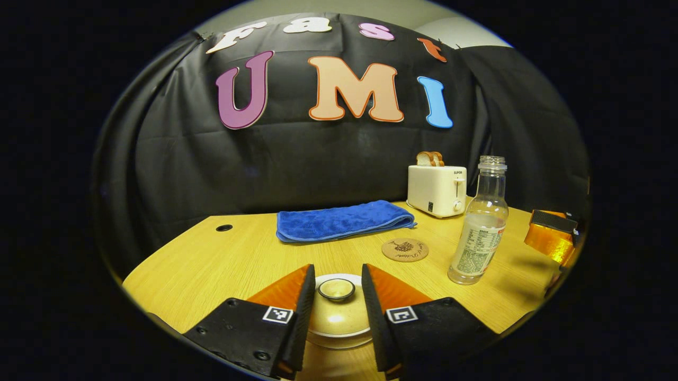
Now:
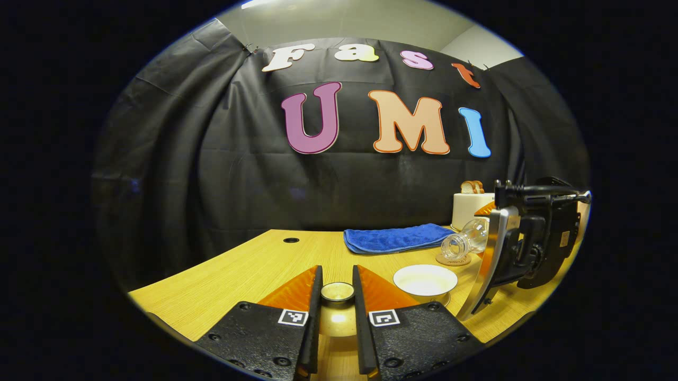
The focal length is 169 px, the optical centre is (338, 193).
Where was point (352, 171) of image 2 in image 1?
[286, 144]
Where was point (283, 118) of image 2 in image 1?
[216, 95]
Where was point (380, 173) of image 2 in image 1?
[319, 144]
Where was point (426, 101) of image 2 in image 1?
[378, 67]
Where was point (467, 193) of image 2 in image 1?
[424, 165]
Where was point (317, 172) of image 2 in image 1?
[248, 148]
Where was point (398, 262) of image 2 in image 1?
[333, 254]
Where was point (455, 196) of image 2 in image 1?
[410, 168]
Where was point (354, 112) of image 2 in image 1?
[290, 81]
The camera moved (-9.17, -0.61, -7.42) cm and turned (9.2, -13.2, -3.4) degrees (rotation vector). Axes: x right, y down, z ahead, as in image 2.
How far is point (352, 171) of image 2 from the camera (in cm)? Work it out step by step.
Same point in image 1: (286, 144)
Lens distortion: too large to triangulate
Estimated depth ≈ 64.6 cm
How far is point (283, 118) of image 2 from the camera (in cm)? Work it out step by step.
Same point in image 1: (216, 95)
Lens distortion: too large to triangulate
Estimated depth ≈ 65.5 cm
